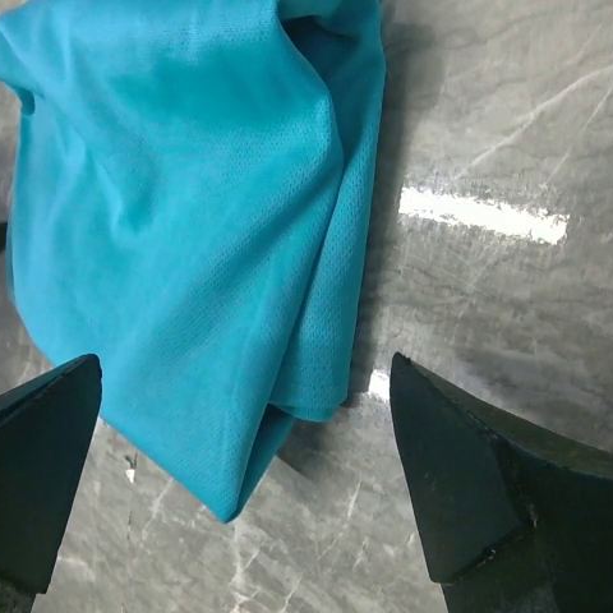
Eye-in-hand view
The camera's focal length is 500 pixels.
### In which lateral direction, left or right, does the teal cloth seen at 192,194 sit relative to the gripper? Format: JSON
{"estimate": "left"}

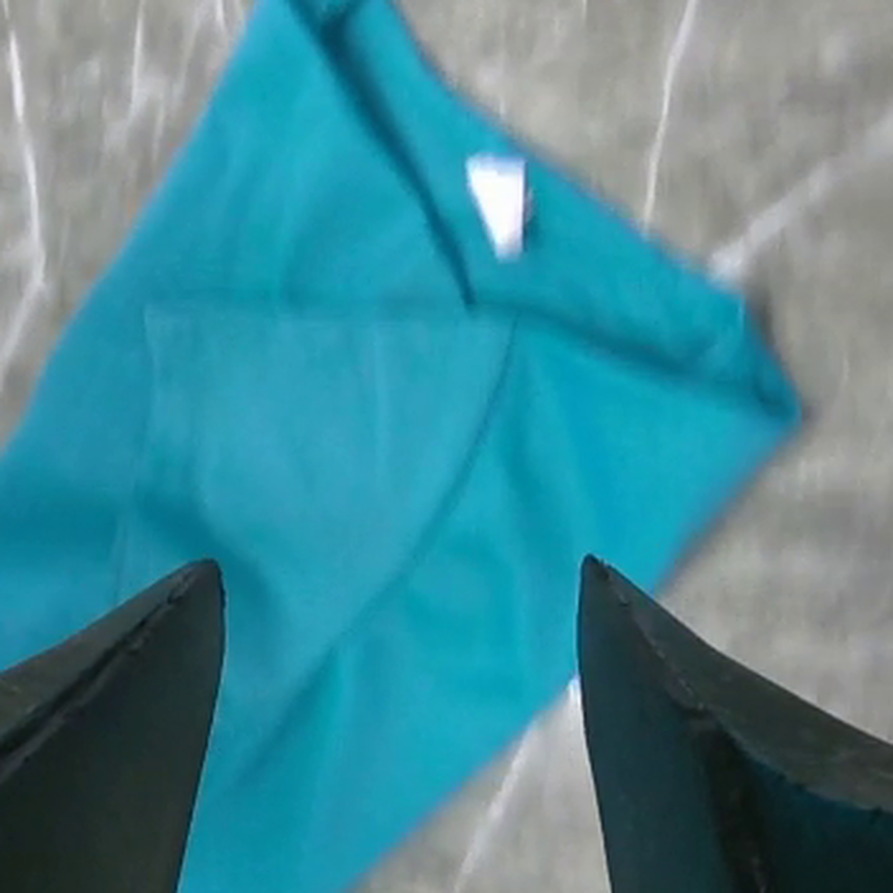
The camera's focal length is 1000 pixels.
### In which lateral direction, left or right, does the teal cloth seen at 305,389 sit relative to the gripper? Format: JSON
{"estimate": "left"}

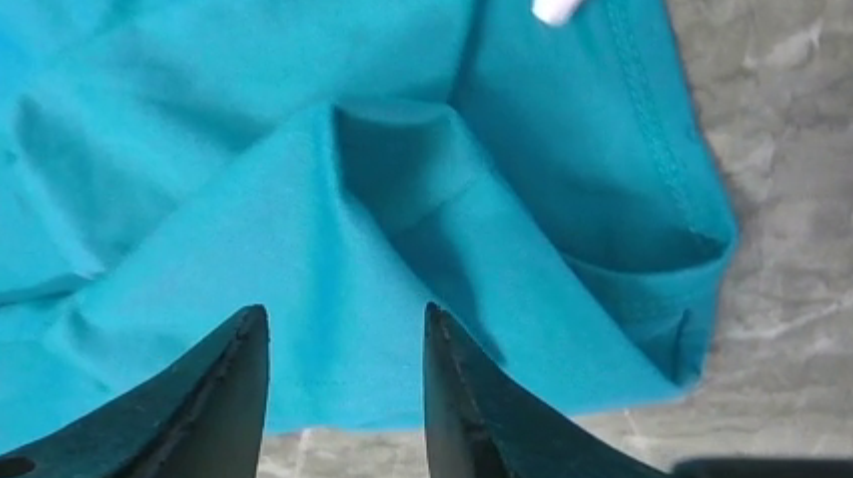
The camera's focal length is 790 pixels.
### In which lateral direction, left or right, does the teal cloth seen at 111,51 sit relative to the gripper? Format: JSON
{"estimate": "left"}

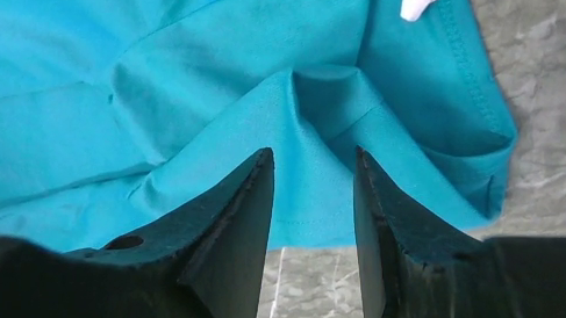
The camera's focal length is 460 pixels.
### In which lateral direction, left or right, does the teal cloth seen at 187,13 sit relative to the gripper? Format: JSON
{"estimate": "left"}

